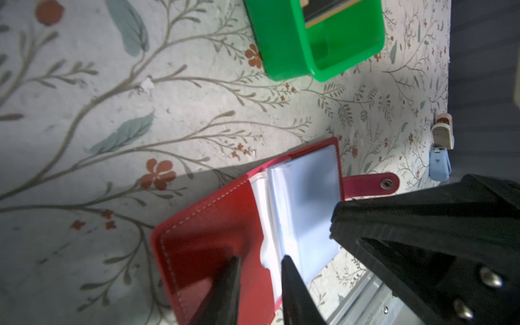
- lateral and vertical gripper move to the small green tray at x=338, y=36: right by 6.6 centimetres; up by 10.7 centimetres
- the red card holder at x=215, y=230 lateral position vs fingertips: left by 2.3 centimetres
- the red card holder offset from the gripper tips along pointing direction: 1.2 centimetres
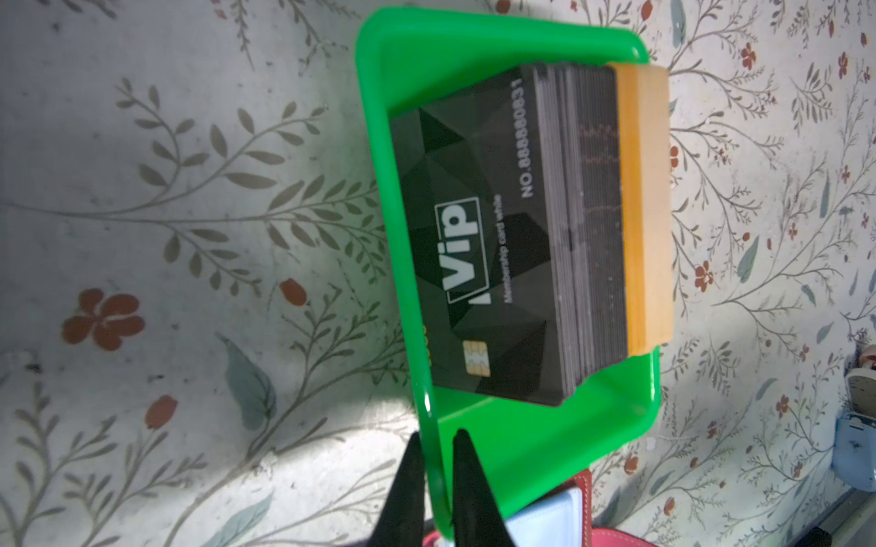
- the green tray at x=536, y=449 lateral position vs fingertips: right by 3.6 centimetres
- the green tray offset from the gripper tips along pointing direction: 1.1 centimetres
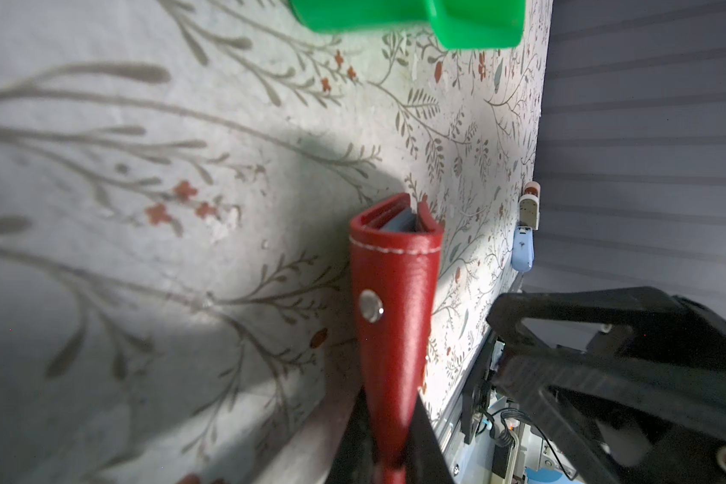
- the red card holder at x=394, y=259 lateral position vs fingertips: right by 0.2 centimetres
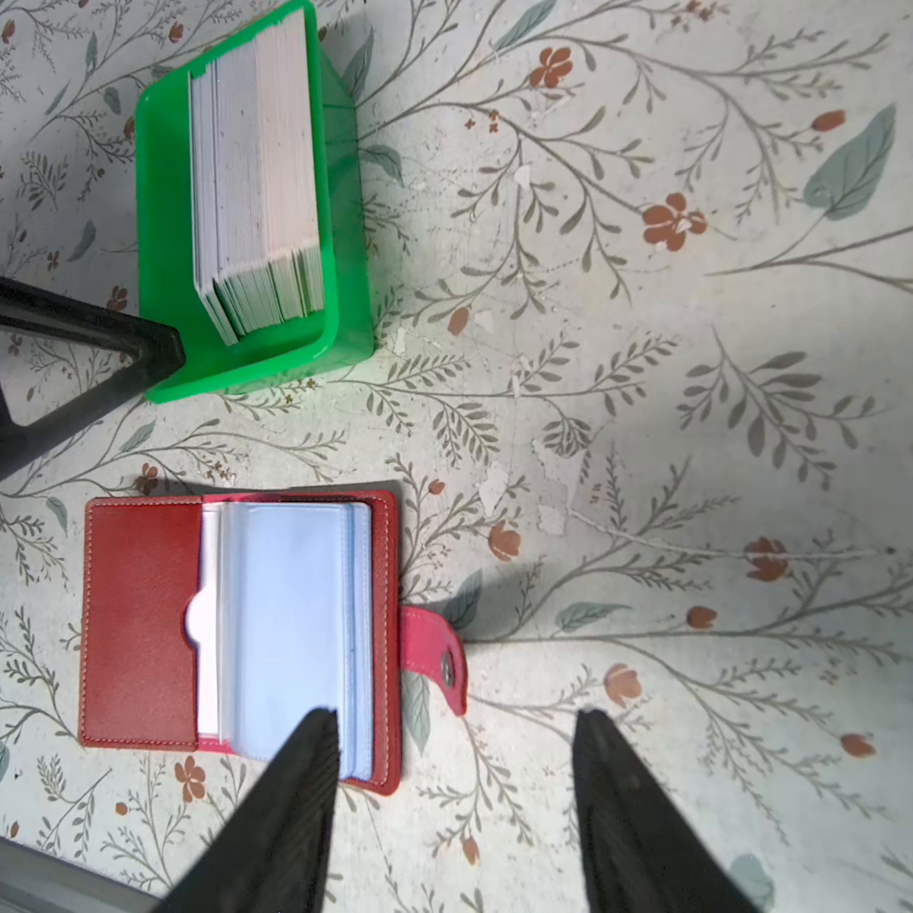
- the red card holder at x=141, y=562 lateral position vs fingertips: left by 14.2 centimetres
